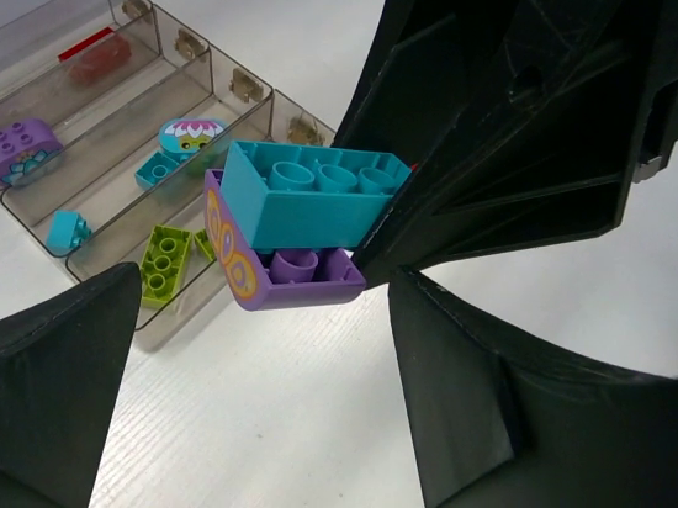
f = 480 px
### Does the purple brick at column 14, row 151 lie closer than 20 cm to the tips of the claw? Answer in JSON.
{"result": false}

### With 7 cm more along my pointing direction, would I still be short of the lime green brick at column 164, row 264? Answer in JSON.
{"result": true}

### Where is the lime green brick at column 164, row 264 left-right relative to the gripper fingers, and how far? Report lengths in cm. Answer in JSON. Positive means right.
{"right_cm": -8.6}

